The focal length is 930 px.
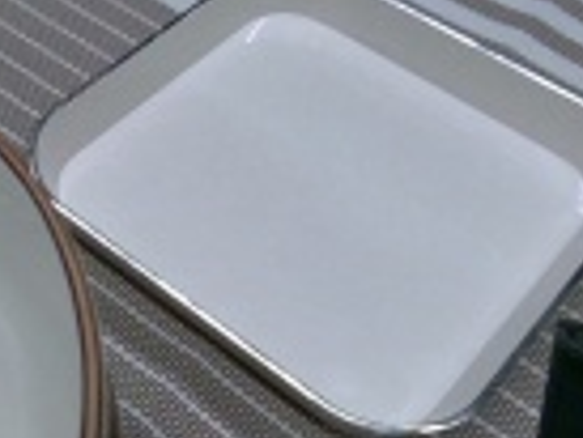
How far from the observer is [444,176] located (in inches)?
12.76

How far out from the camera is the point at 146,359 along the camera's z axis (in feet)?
0.845

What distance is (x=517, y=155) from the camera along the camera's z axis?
336 millimetres

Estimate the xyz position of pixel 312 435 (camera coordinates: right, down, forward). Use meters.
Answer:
(0.005, 0.059, 0.254)

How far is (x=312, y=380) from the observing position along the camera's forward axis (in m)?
0.263

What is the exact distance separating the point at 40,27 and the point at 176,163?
8.3 cm

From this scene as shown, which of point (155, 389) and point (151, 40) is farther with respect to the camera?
point (151, 40)

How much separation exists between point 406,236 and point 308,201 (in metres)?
0.032

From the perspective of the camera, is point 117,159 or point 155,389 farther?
point 117,159

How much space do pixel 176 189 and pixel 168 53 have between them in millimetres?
55

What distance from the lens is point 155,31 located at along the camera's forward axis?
13.70 inches

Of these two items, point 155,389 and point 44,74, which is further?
point 44,74

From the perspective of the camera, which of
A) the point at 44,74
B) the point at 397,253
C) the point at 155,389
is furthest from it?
the point at 44,74

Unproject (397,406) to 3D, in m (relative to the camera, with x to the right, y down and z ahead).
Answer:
(0.028, 0.052, 0.263)

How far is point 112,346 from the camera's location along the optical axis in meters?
0.258

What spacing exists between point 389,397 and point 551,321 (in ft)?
0.198

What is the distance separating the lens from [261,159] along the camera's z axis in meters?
0.314

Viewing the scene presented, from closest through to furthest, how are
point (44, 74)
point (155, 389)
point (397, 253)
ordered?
point (155, 389)
point (397, 253)
point (44, 74)

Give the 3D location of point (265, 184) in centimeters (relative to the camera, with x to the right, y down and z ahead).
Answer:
(-0.9, -1.1, 30.7)

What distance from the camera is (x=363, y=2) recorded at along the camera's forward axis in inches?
13.92

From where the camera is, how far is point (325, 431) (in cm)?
25.5
